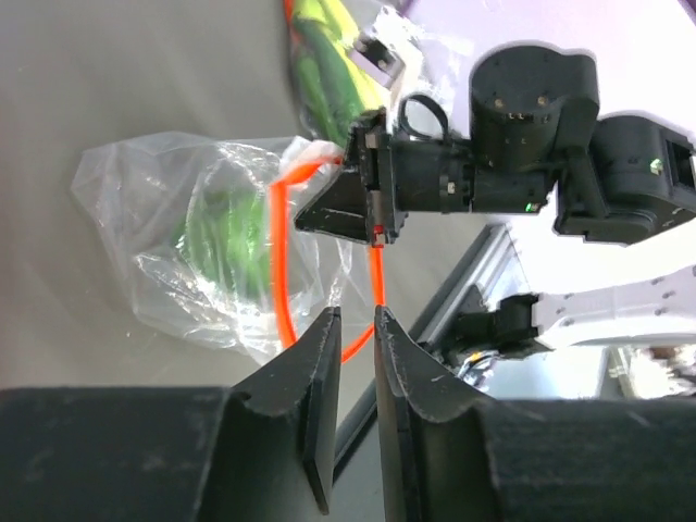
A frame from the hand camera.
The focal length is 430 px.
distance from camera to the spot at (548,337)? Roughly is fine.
~22 inches

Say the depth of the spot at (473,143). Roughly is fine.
~11 inches

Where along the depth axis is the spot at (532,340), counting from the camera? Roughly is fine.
~22 inches

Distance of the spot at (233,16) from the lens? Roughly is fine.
~18 inches

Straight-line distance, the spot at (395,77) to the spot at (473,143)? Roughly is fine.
~3 inches

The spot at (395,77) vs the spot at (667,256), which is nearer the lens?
the spot at (395,77)

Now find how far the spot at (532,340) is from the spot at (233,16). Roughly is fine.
~21 inches

